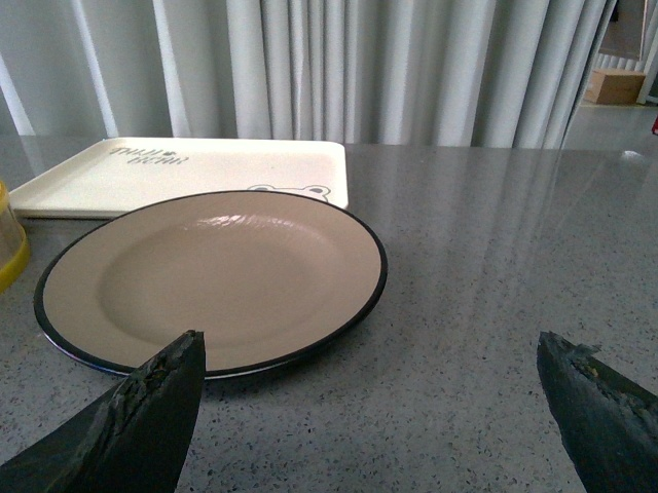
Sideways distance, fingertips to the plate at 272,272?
Left: 2.1 in.

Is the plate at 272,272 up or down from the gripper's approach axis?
Down.

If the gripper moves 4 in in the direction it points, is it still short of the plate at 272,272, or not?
Yes.

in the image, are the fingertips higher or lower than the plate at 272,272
Lower.

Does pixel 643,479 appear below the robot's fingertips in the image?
Yes.

